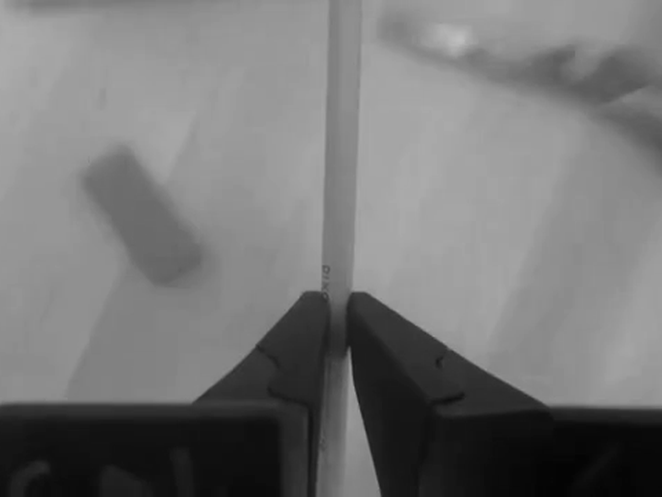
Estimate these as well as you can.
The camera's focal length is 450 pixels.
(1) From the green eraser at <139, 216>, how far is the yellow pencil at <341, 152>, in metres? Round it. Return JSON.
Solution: {"estimate_m": 0.09}
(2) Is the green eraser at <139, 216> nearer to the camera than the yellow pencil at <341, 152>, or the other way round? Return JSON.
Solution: {"estimate": "yellow pencil"}
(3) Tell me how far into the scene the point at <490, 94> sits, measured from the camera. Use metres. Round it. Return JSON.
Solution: {"estimate_m": 0.19}
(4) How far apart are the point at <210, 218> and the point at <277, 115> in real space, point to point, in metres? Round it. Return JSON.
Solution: {"estimate_m": 0.05}
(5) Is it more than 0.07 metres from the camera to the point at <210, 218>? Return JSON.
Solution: {"estimate": true}
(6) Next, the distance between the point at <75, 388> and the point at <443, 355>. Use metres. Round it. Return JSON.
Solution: {"estimate_m": 0.14}
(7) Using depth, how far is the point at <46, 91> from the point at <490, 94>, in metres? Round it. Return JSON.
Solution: {"estimate_m": 0.17}
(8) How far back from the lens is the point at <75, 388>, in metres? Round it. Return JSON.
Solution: {"estimate_m": 0.15}
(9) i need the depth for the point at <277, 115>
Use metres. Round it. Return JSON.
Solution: {"estimate_m": 0.17}
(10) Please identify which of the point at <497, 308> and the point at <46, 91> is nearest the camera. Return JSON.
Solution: {"estimate": "point at <46, 91>"}
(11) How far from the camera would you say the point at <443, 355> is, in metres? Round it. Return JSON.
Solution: {"estimate_m": 0.07}
